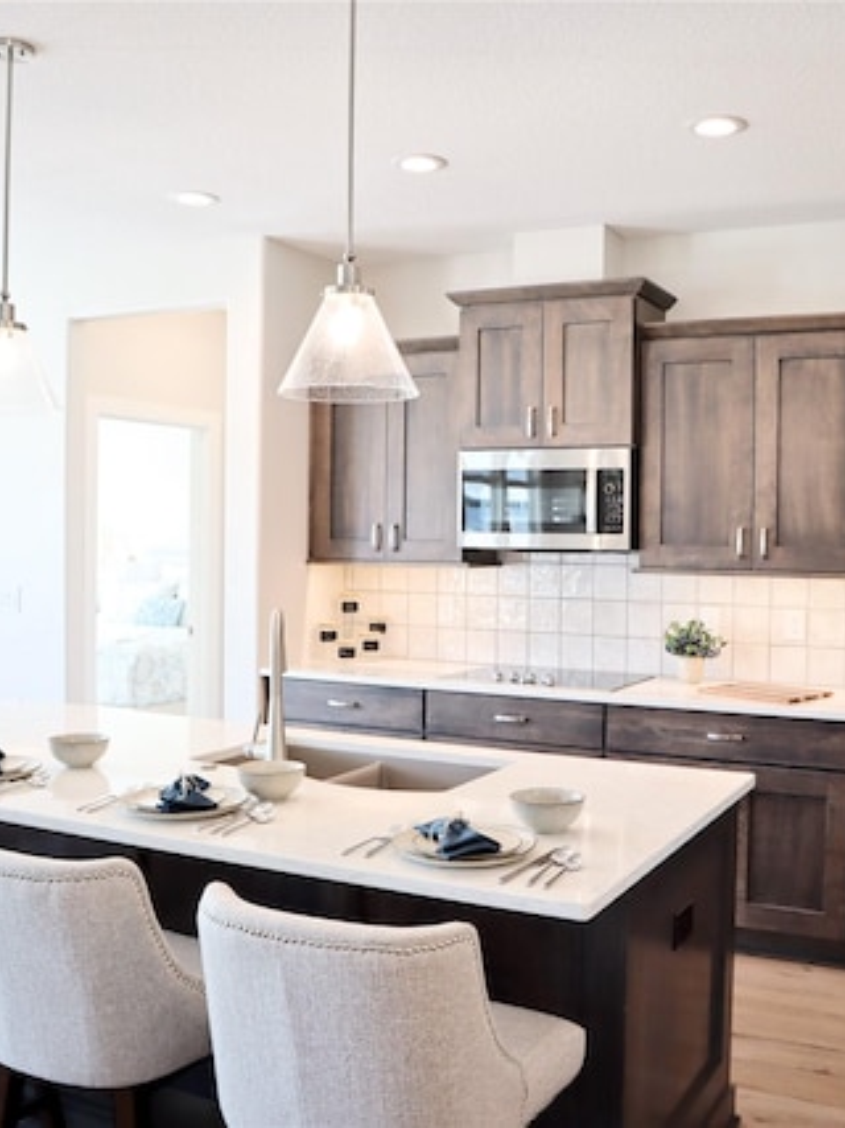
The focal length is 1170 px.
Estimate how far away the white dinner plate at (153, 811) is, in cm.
229.4
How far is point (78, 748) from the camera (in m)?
2.676
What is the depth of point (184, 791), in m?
2.310
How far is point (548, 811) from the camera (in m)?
2.154
